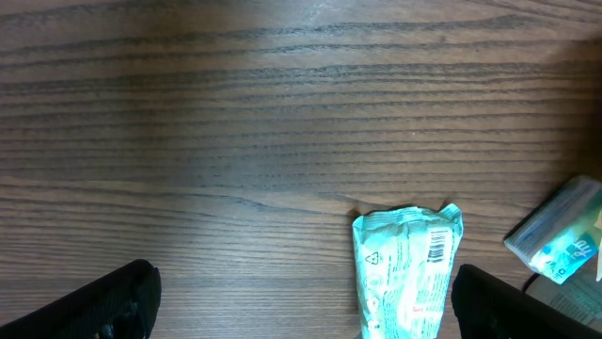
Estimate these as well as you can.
<question>How far forward along the tool axis does the pale green soft-plastic wipes pack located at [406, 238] sit relative to the gripper's fingertips?</question>
<answer>9.0 centimetres</answer>
<question>How long is a straight line from the fingertips to the teal packet located at [555, 241]?</question>
<answer>22.1 centimetres</answer>
<question>For the pale green soft-plastic wipes pack, what's the left/right correction for the gripper?</question>
<answer>right 7.0 centimetres</answer>
